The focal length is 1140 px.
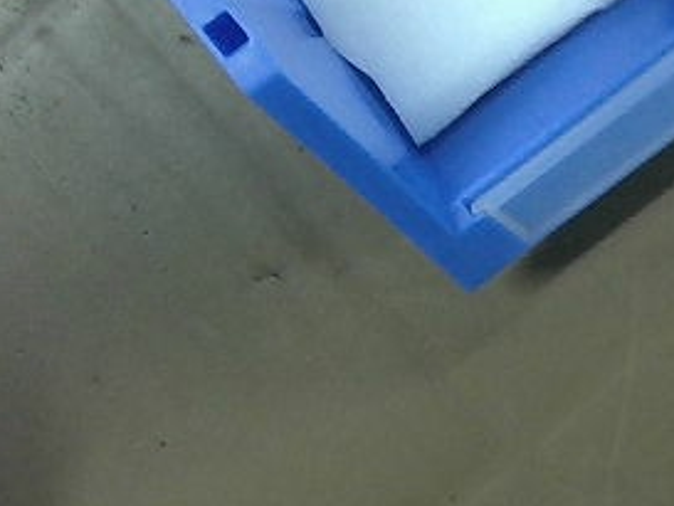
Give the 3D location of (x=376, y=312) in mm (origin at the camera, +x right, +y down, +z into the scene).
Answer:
(16, 23, 453)

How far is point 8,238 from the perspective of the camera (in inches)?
18.42

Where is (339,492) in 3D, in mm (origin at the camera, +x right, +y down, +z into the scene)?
(2, 96, 469)

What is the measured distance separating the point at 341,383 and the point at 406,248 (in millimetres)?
61

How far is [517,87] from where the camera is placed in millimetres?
399

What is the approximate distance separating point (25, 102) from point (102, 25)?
42 mm

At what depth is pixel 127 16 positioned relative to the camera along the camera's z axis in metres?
0.445

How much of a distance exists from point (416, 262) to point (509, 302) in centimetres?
4.0

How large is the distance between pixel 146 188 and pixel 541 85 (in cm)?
16.1

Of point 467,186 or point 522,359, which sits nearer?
point 467,186

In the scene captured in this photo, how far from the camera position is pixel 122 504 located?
0.482 m

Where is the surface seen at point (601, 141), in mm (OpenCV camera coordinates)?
(86, -36, 367)

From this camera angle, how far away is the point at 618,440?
1.474 feet

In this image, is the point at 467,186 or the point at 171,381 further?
the point at 171,381

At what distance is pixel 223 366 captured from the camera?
46.6cm

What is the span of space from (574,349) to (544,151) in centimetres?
10.8

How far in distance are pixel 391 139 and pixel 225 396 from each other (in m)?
0.145

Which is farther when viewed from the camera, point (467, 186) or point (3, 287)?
point (3, 287)

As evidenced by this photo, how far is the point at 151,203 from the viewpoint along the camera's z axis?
45.8cm

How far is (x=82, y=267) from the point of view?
46.6cm

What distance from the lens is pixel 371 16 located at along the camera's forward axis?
40.9 cm
